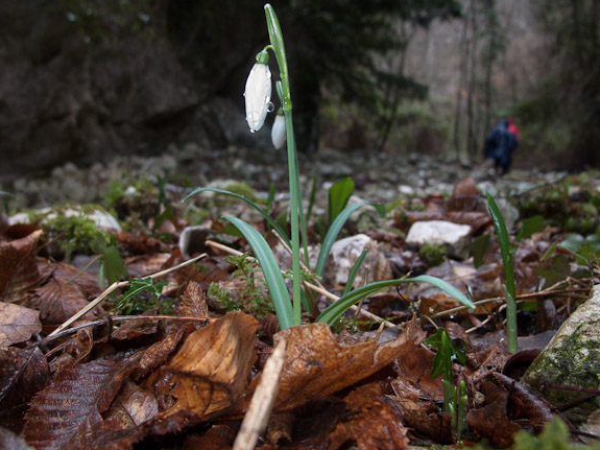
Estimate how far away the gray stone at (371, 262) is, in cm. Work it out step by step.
Endpoints: (324, 274), (392, 274)
True size ≈ 3.5 cm
Size in the image = 392 − 324 = 68 px
Focal length ≈ 530 px
Distance from the camera = focal length × true size ÷ size in the image = 530 × 3.5 ÷ 68 = 27.3 cm
